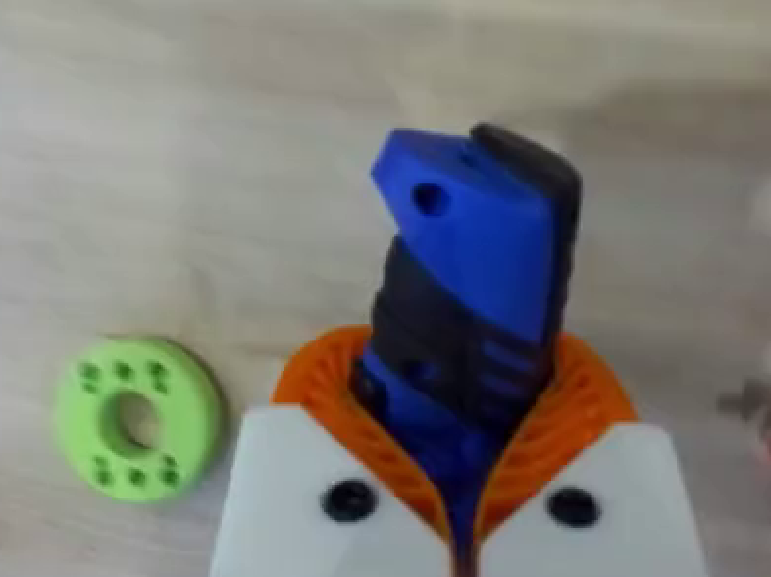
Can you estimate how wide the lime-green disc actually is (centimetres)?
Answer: 9.1 cm
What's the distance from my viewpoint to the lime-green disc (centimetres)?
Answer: 37.8 cm
